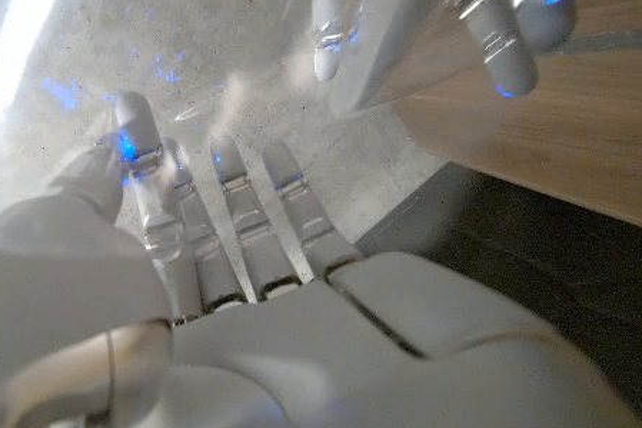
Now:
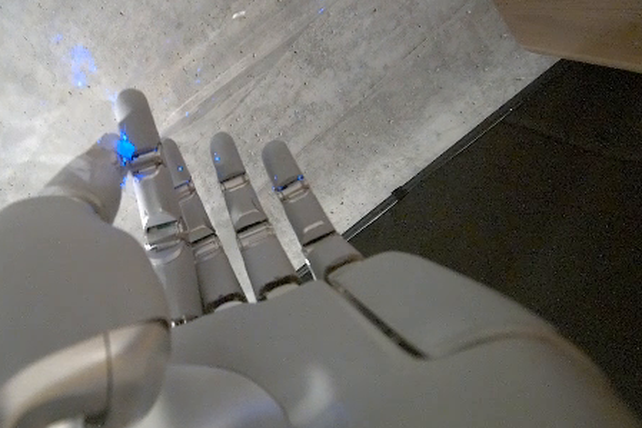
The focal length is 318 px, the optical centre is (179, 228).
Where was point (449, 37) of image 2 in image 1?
[365, 135]
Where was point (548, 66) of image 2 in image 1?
[441, 165]
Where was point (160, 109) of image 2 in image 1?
hidden
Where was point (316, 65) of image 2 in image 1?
[257, 147]
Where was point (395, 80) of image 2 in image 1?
[324, 166]
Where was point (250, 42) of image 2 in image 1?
[199, 123]
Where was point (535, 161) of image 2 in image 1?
[437, 245]
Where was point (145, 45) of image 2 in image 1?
[101, 116]
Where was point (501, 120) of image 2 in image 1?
[410, 207]
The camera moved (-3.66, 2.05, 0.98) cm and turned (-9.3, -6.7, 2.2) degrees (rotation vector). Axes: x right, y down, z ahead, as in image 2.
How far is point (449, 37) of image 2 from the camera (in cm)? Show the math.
Same point in image 1: (365, 135)
Lens distortion: small, but non-square pixels can throw off triangulation
Estimated depth ≈ 67.2 cm
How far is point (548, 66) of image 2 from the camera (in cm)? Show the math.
Same point in image 1: (441, 165)
Lens distortion: small, but non-square pixels can throw off triangulation
Estimated depth ≈ 64.3 cm
